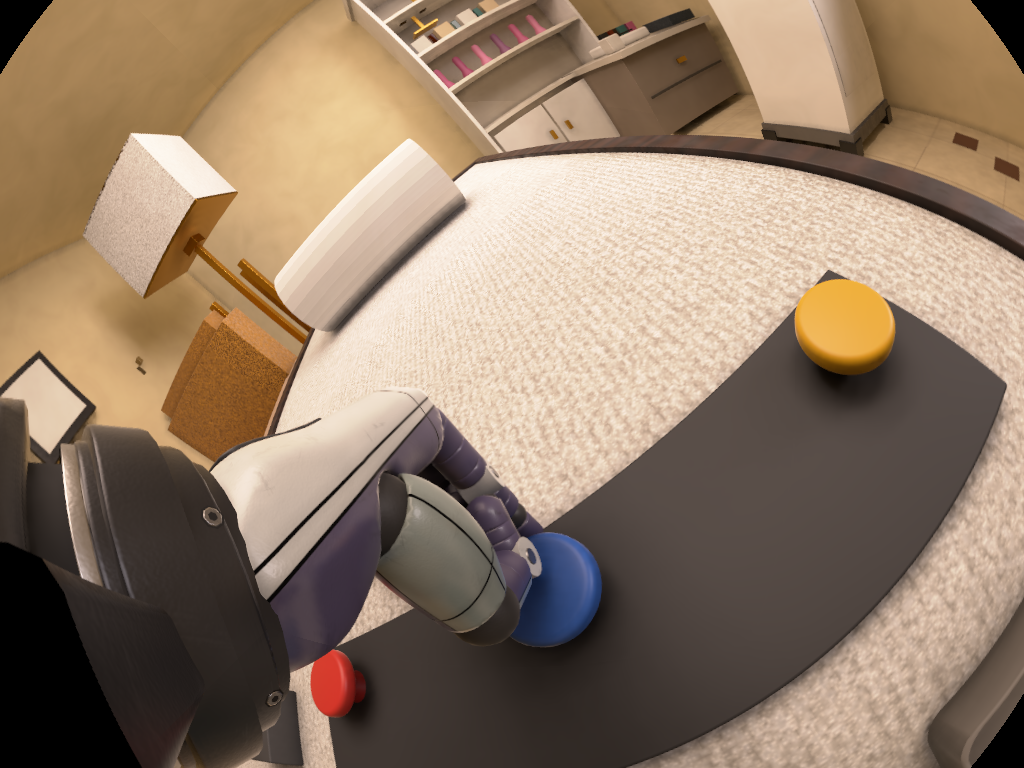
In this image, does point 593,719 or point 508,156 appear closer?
point 593,719

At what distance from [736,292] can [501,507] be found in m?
0.20

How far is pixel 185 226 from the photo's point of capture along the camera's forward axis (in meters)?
1.10

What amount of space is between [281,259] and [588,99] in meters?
2.95

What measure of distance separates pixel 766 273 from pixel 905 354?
0.11 m

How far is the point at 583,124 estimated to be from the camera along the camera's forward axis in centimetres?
231.3

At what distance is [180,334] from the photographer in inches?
76.84

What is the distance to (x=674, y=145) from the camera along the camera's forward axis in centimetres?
35.7

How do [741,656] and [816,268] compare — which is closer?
[741,656]

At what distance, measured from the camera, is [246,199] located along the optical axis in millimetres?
2249

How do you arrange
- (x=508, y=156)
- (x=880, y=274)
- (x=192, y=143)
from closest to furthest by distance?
(x=880, y=274) < (x=508, y=156) < (x=192, y=143)

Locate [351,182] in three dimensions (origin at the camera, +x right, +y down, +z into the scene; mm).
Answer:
(-1365, -1714, 2526)

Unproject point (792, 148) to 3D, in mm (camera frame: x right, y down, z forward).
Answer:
(271, -228, 220)

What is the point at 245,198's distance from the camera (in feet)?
7.35

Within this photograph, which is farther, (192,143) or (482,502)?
(192,143)

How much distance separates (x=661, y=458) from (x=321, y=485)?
0.15 m

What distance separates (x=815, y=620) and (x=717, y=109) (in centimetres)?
341.4

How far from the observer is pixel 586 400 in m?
0.23

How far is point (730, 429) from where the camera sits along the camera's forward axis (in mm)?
146

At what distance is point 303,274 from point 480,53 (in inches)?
101.46

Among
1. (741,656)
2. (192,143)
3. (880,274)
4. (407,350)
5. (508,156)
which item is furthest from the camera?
(192,143)

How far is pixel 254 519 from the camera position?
0.04 m

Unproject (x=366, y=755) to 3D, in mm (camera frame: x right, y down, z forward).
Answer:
(-96, 244, 132)
